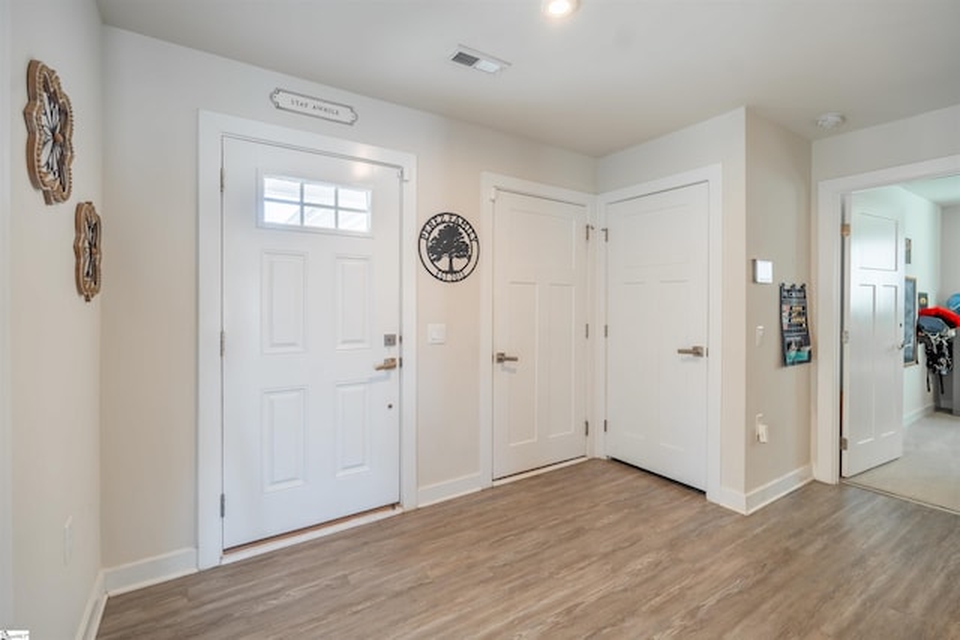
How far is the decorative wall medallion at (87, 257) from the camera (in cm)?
171.6
